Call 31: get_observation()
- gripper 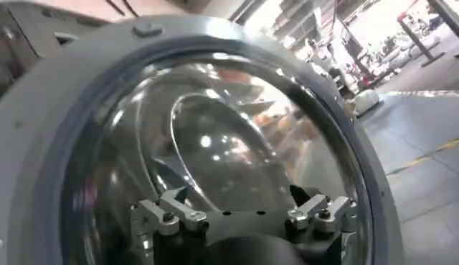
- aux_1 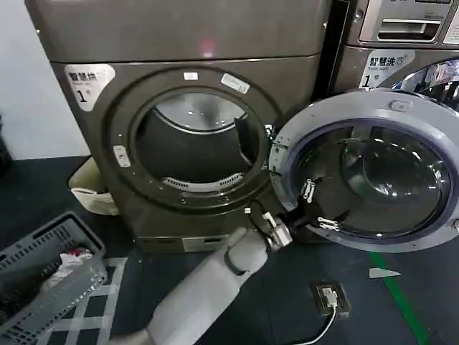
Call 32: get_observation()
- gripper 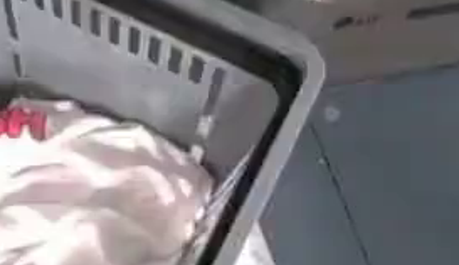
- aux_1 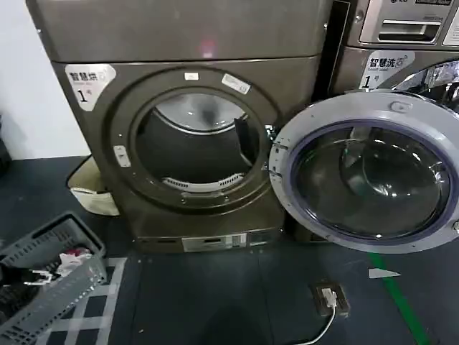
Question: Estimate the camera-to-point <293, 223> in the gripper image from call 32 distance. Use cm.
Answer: roughly 57 centimeters

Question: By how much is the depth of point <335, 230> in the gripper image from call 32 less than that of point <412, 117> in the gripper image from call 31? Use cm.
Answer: 148 centimeters

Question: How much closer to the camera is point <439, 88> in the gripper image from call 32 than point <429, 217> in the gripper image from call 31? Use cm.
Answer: 22 centimeters

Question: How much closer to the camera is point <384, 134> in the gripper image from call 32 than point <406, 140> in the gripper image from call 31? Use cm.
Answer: 106 centimeters

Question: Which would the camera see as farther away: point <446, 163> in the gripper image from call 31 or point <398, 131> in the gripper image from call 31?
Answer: point <398, 131> in the gripper image from call 31

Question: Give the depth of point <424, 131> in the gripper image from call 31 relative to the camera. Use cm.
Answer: roughly 162 centimeters

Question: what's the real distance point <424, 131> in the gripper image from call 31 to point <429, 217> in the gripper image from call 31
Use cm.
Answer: roughly 101 centimeters

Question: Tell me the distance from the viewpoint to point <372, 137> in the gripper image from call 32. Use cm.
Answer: roughly 63 centimeters

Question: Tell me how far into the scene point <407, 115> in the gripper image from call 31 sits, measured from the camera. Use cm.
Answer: roughly 219 centimeters

